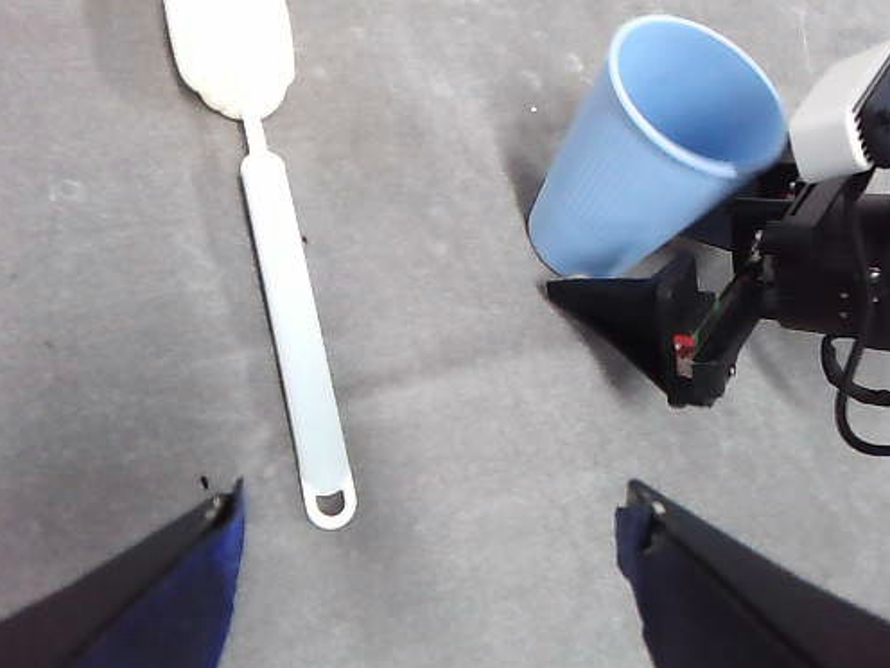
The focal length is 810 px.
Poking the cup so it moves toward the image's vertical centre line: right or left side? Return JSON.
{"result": "right"}
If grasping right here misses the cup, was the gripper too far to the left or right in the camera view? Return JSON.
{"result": "left"}
